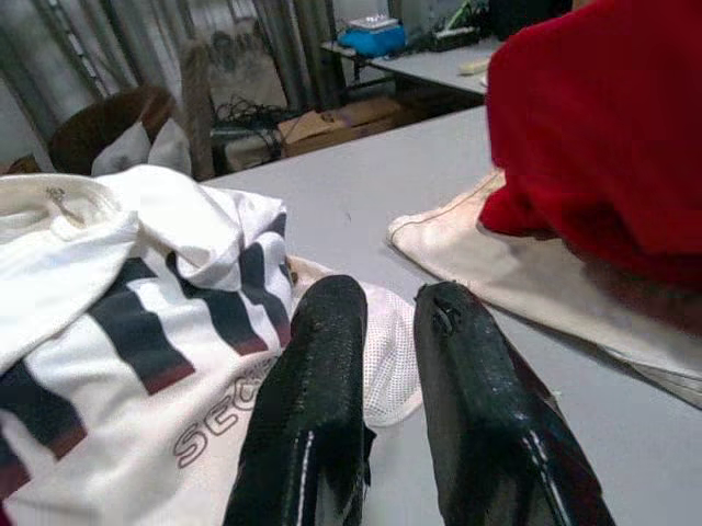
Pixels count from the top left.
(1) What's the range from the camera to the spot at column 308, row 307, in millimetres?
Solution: 80 millimetres or so.
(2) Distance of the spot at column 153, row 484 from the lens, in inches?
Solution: Approximately 7.7 inches.
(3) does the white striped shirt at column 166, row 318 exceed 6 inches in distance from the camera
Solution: yes
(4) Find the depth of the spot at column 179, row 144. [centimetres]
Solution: I'd estimate 128.8 centimetres.
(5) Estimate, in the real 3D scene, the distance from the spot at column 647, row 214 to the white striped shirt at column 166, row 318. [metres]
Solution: Around 0.269 metres, point to point.
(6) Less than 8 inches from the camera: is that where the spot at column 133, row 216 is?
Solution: no
